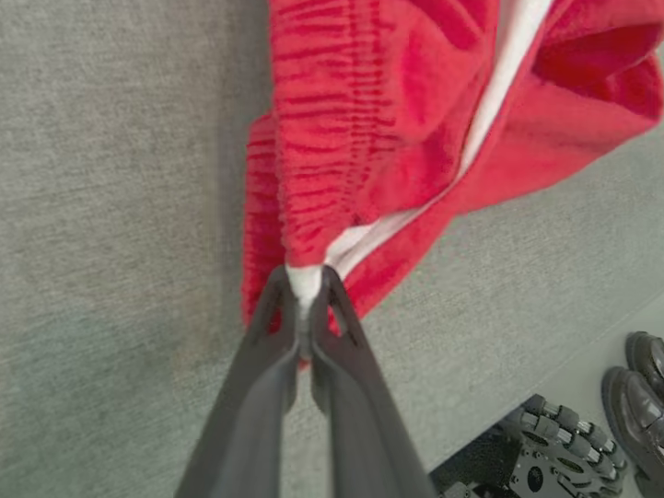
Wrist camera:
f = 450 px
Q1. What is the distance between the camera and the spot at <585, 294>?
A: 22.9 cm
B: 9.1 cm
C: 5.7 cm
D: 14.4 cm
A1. A

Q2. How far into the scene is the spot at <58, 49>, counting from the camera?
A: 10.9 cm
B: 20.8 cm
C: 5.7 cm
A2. A

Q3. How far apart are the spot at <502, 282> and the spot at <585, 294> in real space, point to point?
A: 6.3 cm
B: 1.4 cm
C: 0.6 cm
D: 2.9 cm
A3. A

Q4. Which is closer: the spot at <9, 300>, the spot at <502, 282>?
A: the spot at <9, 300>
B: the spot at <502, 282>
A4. A

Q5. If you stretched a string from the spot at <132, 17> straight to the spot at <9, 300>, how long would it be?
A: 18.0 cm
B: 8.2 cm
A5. B

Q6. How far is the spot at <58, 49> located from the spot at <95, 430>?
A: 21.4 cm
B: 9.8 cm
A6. B

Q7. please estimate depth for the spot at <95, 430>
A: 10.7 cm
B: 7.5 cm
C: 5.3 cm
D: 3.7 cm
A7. A

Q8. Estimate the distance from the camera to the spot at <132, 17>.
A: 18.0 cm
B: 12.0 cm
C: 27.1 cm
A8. B

